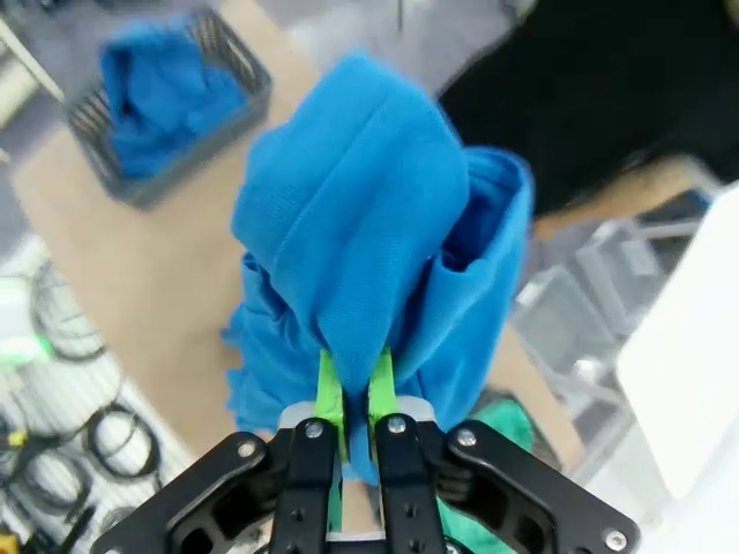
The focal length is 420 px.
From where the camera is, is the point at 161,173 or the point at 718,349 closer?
the point at 161,173

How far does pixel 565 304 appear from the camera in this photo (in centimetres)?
173.8

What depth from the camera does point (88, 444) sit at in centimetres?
70.8

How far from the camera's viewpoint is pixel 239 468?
0.302 ft

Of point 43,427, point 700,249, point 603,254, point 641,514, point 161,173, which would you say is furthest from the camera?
point 603,254

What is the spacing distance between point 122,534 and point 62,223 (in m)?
0.751

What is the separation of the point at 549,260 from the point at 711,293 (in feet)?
2.999

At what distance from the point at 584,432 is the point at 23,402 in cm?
225.8

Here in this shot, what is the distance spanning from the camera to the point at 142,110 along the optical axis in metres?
0.543

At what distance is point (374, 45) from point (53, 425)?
180.0 centimetres

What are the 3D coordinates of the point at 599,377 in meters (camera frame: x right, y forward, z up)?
(1.118, 1.803, -0.438)

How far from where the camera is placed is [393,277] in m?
0.120

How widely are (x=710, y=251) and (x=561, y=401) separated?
107.2cm

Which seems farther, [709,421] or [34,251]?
[709,421]

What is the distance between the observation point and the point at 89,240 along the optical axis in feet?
2.030

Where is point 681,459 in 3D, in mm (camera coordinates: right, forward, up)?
(910, 907, -502)

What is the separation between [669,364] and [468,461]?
1.110 m

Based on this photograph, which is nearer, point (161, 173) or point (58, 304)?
point (161, 173)

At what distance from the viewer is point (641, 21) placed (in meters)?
0.339

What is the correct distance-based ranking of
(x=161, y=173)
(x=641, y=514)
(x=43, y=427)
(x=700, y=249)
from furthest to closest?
(x=641, y=514), (x=700, y=249), (x=43, y=427), (x=161, y=173)

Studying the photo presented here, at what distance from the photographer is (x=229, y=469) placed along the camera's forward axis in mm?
91

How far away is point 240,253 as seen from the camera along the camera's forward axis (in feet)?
2.225

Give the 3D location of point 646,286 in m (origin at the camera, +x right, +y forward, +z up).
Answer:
(1.456, 1.886, 0.005)
